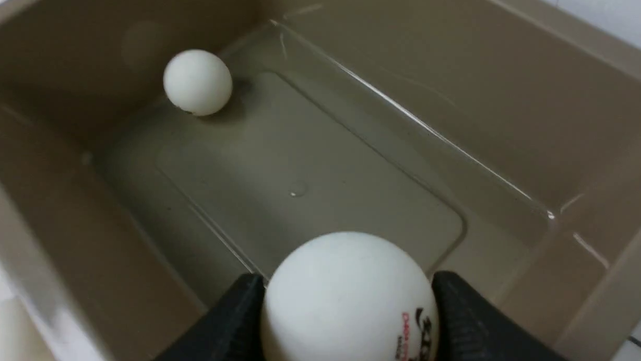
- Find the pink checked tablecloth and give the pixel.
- No pink checked tablecloth in view.
